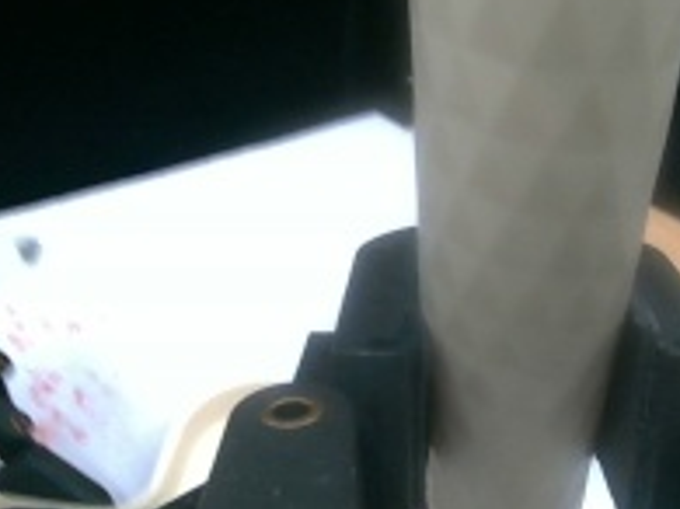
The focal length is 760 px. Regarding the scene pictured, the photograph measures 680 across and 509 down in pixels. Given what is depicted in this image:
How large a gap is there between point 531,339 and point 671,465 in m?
0.020

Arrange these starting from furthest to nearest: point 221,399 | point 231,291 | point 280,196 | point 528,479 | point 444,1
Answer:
point 280,196 > point 231,291 > point 221,399 > point 528,479 > point 444,1

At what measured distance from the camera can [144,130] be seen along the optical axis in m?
1.264

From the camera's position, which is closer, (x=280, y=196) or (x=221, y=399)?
(x=221, y=399)

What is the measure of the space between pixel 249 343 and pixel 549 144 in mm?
324

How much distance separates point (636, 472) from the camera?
0.077 m

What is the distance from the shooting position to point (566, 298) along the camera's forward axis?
0.073 m

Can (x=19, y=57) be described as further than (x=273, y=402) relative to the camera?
Yes

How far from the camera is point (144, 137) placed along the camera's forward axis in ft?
4.166

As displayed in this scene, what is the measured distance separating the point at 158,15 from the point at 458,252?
3.973 feet

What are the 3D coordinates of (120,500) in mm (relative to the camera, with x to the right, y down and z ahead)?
(-83, 95, 302)

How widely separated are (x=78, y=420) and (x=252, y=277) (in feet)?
0.403

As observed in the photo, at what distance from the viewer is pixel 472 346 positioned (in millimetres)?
80

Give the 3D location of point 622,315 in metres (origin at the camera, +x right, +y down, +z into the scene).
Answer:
(0.031, 0.007, 0.080)

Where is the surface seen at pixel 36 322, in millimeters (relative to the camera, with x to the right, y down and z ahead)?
(-146, 34, 392)

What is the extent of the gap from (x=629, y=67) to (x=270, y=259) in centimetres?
38.5

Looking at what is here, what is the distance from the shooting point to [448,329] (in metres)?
0.081

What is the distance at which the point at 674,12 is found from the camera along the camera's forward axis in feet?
0.197

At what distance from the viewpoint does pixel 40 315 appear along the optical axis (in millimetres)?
397

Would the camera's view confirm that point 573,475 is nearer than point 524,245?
No

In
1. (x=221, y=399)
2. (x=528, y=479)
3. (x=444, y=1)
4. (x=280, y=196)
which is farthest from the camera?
(x=280, y=196)

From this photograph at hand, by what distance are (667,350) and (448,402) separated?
0.026 meters

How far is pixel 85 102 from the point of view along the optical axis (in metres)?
1.188
